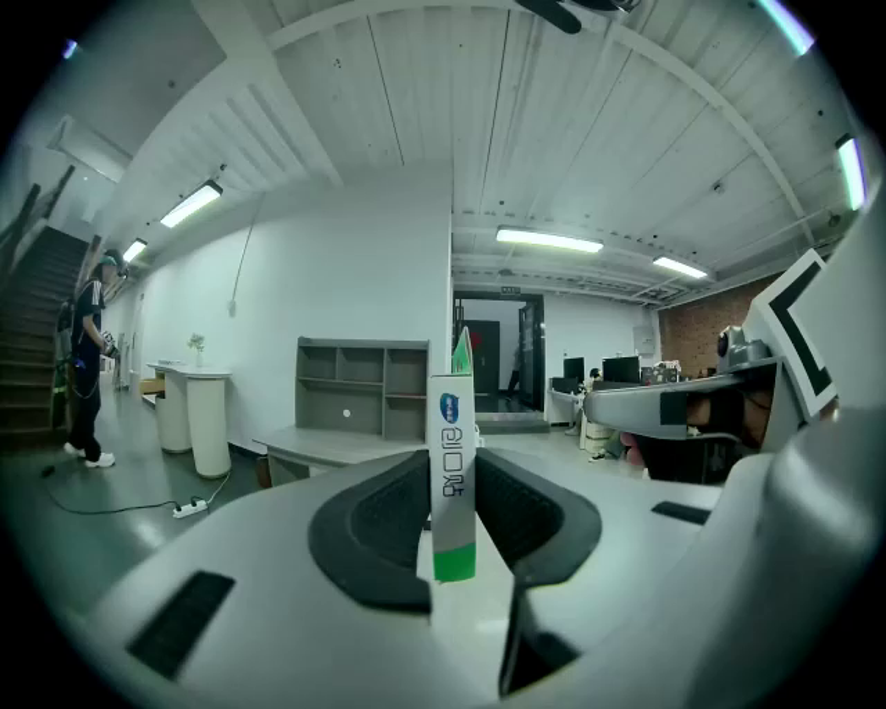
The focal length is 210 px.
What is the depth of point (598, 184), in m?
1.372
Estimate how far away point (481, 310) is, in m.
4.434
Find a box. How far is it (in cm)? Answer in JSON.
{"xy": [450, 392], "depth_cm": 10.2}
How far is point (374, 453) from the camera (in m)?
0.938
